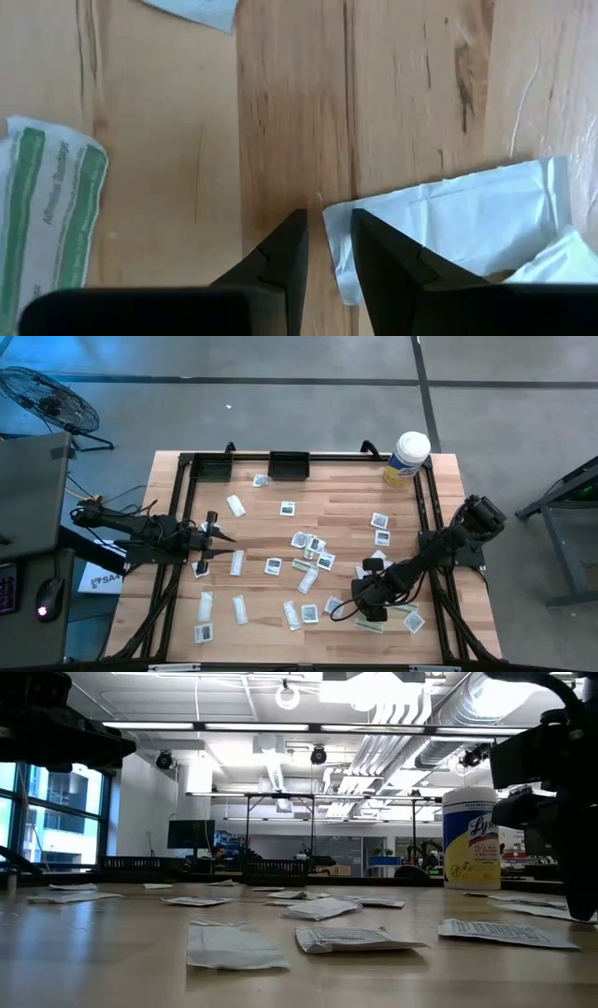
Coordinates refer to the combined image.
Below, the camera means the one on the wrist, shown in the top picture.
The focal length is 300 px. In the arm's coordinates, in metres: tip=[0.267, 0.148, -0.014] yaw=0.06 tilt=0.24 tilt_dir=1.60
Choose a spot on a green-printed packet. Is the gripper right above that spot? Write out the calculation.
Green-printed packet: at (47, 210)
Spot straight below the gripper: (333, 219)
Error right in the picture ≈ -0.094 m
Error up in the picture ≈ 0.006 m
Picture right, in the arm's axes = (cos(yaw), sin(yaw)) = (cos(0.06), sin(0.06)) = (0.998, 0.060)
Picture up, in the arm's axes = (-sin(yaw), cos(yaw)) = (-0.060, 0.998)
Move = error right × picture right + error up × picture up = -0.094 × (0.998, 0.060) + 0.006 × (-0.060, 0.998) = (-0.094, 0.000) m
Target = tip + move = (0.267, 0.148) + (-0.094, 0.000) = (0.173, 0.148) m
Distance to move = √((-0.094)² + 0.000²) = 0.094 m
Lined up (within 0.02 m)? 0.094 ≥ 0.02, so no
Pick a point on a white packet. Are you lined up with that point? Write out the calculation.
White packet: at (459, 219)
Spot straight below the gripper: (333, 219)
Error right in the picture ≈ 0.043 m
Error up in the picture ≈ 0.001 m
Picture right, in the arm's axes = (cos(yaw), sin(yaw)) = (cos(0.06), sin(0.06)) = (0.998, 0.060)
Picture up, in the arm's axes = (-sin(yaw), cos(yaw)) = (-0.060, 0.998)
Move = error right × picture right + error up × picture up = 0.043 × (0.998, 0.060) + 0.001 × (-0.060, 0.998) = (0.043, 0.004) m
Target = tip + move = (0.267, 0.148) + (0.043, 0.004) = (0.310, 0.152) m
Distance to move = √(0.043² + 0.004²) = 0.043 m
Lined up (within 0.02 m)? 0.043 ≥ 0.02, so no
